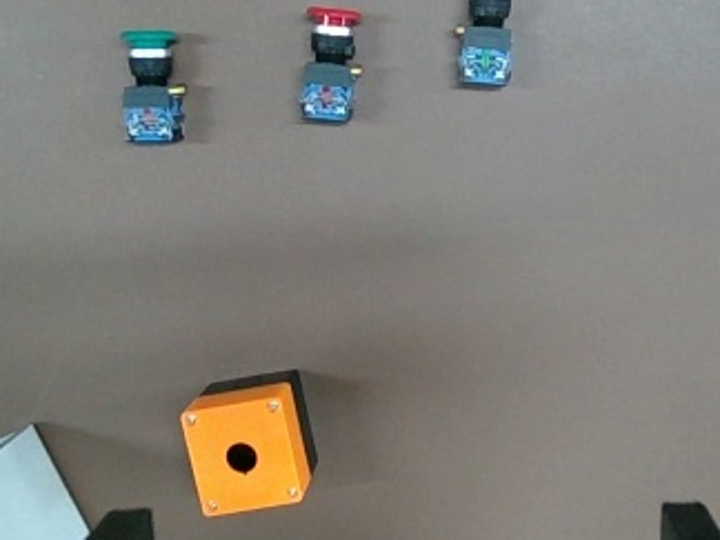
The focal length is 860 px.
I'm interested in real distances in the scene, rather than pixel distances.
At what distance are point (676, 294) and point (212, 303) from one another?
34.6cm

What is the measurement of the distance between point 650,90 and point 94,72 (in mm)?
403

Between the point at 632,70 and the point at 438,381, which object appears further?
the point at 438,381

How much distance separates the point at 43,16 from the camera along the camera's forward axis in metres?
0.639

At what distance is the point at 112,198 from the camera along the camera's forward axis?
2.164ft

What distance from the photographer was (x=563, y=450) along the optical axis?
0.654 metres

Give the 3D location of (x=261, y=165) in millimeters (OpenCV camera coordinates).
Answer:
(-71, -77, 640)

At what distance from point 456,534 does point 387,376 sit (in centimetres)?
13.8

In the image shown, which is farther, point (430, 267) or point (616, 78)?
point (430, 267)

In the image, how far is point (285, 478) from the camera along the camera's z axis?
61.8cm

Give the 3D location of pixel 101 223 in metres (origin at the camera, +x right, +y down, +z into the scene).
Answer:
(-0.190, -0.036, 0.664)

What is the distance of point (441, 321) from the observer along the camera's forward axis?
64.6 centimetres

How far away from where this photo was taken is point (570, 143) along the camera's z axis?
1.988ft

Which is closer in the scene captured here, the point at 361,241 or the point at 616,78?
the point at 616,78

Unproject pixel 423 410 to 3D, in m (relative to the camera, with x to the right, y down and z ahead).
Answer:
(0.049, 0.106, 0.662)

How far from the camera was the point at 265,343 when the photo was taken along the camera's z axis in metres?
0.666

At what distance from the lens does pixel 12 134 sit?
0.660 m

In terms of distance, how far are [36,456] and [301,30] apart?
374 millimetres

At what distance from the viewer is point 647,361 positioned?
0.631m

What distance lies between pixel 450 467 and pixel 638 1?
0.375 metres

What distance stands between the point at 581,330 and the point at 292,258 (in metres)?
0.221
